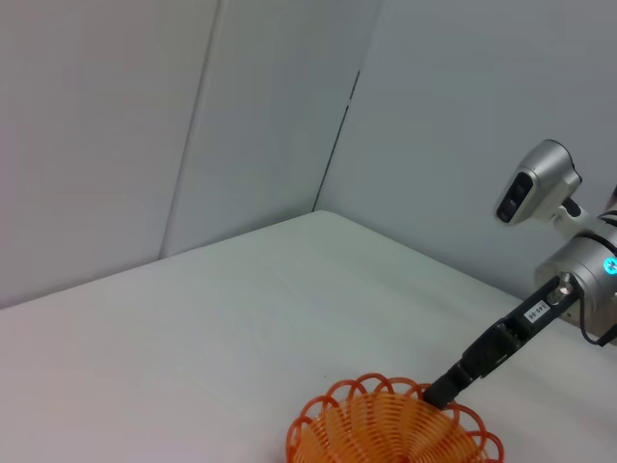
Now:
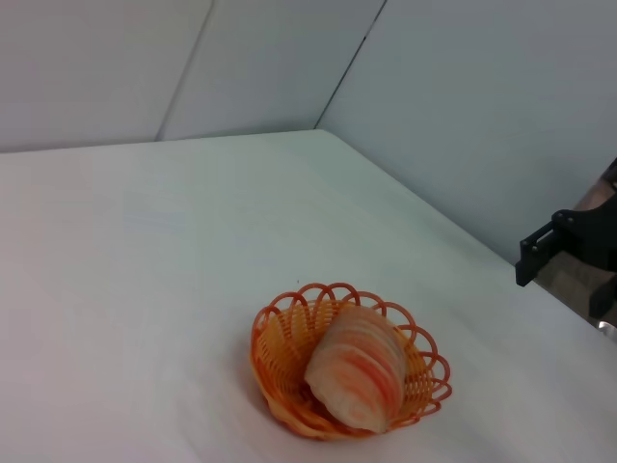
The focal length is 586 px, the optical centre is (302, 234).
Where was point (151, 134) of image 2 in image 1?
[154, 252]
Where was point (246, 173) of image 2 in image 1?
[252, 270]
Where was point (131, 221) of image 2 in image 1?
[145, 348]
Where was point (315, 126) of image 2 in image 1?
[313, 208]
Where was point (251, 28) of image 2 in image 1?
[232, 133]
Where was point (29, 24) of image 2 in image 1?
[16, 178]
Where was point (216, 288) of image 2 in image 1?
[241, 402]
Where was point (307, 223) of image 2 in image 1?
[322, 310]
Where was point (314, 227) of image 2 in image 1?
[331, 312]
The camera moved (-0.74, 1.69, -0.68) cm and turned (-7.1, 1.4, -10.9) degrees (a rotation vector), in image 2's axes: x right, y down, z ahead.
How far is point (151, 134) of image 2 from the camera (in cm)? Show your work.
In image 1: (154, 252)
Lens distortion: small
Corrected for the turn = (154, 252) rotated by (7.1, -1.4, 10.9) degrees = (144, 149)
Disparity in y = 149 - 134 = 15 px
Pixels from centre = 149 - 234 = -85 px
Depth = (focal length * move down - pixels from centre * move ahead) / disparity = (586 * 1.69 - (-85) * (-0.68)) / 15 = (990.34 - 57.8) / 15 = 932.54 / 15 = 62.2 cm
